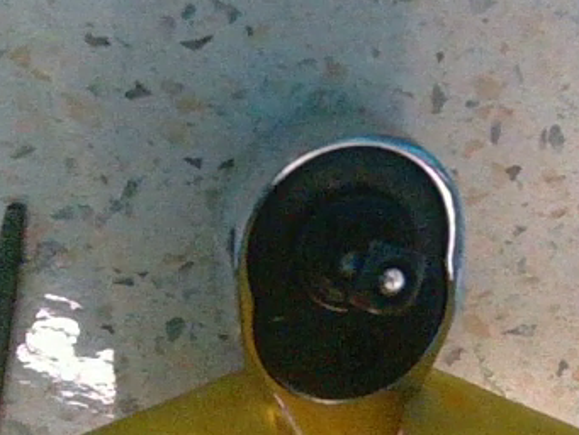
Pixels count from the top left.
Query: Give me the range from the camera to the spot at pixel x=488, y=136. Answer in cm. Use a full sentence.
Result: Along the camera's viewing axis, the spot at pixel x=488, y=136 is 8.2 cm out.
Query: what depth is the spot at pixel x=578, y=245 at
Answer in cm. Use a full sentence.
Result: Judging by eye, the spot at pixel x=578, y=245 is 9.0 cm from the camera.
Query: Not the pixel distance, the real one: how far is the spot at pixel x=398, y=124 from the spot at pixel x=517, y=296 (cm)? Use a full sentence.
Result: The distance of the spot at pixel x=398, y=124 from the spot at pixel x=517, y=296 is about 3.2 cm.
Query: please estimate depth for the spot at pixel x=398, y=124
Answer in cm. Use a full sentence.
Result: The photo places the spot at pixel x=398, y=124 at a depth of 8.0 cm.
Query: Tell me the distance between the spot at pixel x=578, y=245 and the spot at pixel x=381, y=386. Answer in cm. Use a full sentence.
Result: The spot at pixel x=578, y=245 and the spot at pixel x=381, y=386 sit about 3.5 cm from each other.
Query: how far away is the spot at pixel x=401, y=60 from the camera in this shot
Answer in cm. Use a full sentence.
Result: The estimated depth of the spot at pixel x=401, y=60 from the camera is 7.6 cm.
